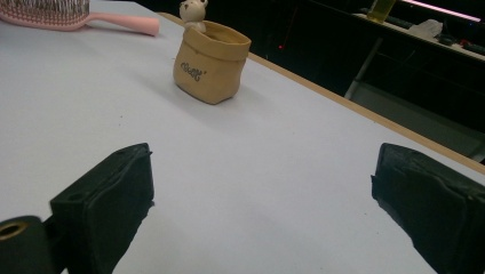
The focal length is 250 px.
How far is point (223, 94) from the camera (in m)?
0.299
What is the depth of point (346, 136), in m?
0.325
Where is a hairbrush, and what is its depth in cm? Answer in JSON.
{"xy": [57, 13], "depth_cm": 35.7}
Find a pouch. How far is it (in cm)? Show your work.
Pixel: (211, 63)
Edge pixels: (179, 49), (248, 56)
Apparent size = √((248 - 179)² + (56 - 49)²) = 69 px
Real size ≈ 7.9 cm
Depth = focal length × real size / apparent size = 250 × 7.9 / 69 = 28.6 cm
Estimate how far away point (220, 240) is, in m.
0.163
